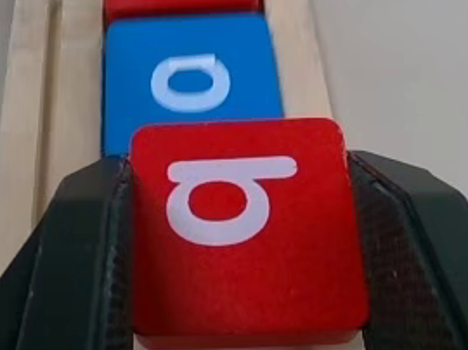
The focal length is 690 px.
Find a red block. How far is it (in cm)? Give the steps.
Pixel: (245, 246)
Endpoints: (246, 122), (251, 346)
Size in pixels = √((251 − 246)² + (346 − 122)²) = 224 px
Actual size ≈ 3.1 cm
Depth = focal length × actual size / size in pixels = 690 × 3.1 / 224 = 9.5 cm
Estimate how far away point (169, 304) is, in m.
0.086
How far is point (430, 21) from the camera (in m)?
0.137
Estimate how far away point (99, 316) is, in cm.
6.3
